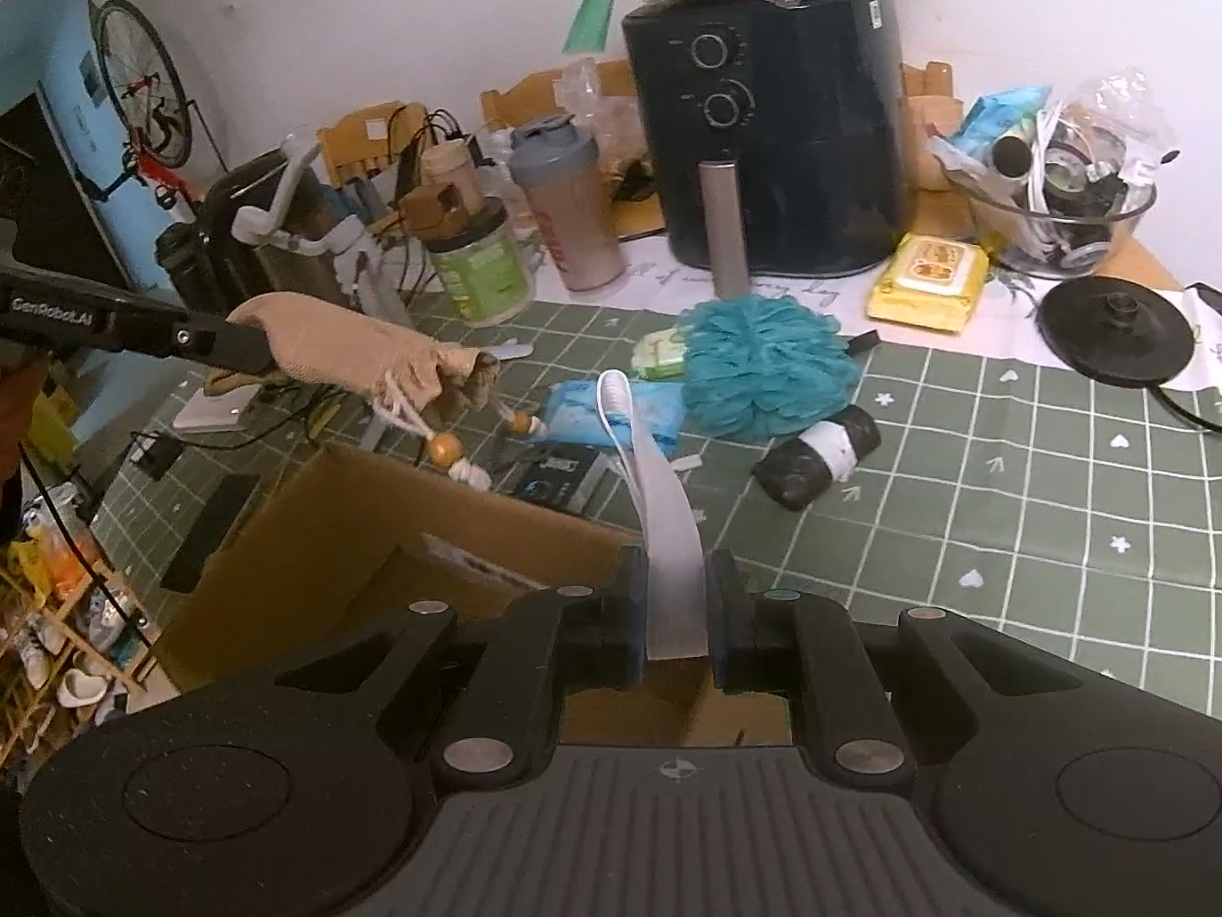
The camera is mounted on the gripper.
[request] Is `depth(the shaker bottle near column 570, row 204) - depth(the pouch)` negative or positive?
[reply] positive
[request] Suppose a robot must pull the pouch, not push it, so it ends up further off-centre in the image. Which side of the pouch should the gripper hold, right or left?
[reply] left
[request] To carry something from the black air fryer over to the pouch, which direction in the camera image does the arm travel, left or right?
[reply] left
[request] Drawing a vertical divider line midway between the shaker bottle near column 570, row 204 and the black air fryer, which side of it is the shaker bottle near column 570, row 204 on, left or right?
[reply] left
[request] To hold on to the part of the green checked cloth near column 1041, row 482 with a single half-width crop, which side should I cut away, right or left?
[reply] left
